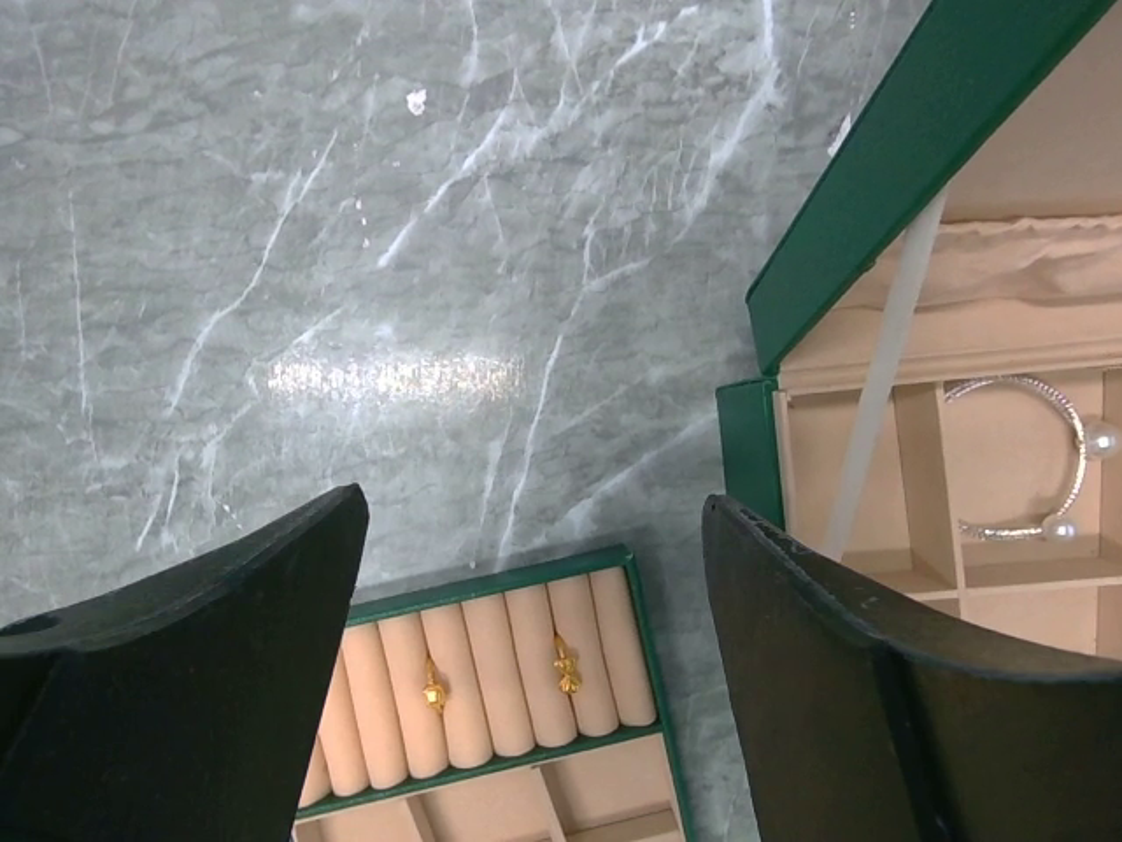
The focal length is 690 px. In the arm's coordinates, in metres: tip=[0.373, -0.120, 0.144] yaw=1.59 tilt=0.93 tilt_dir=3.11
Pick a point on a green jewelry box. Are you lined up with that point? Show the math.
Green jewelry box: pixel (949, 258)
Spot straight below the gripper: (526, 484)
Gap right in the picture: about 0.113 m
Gap up in the picture: about 0.067 m
Picture right, in the arm's axes = (cos(yaw), sin(yaw)) = (cos(1.59), sin(1.59)) = (-0.019, 1.000)
Picture up, in the arm's axes = (-sin(yaw), cos(yaw)) = (-1.000, -0.019)
Move = gap right * picture right + gap up * picture up = 0.113 * (-0.019, 1.000) + 0.067 * (-1.000, -0.019) = (-0.069, 0.112) m
Target = tip + move = (0.373, -0.120) + (-0.069, 0.112) = (0.304, -0.008) m
Distance to move = sqrt((-0.069)^2 + 0.112^2) = 0.132 m
Lined up (within 0.02 m)? 0.132 >= 0.02, so no
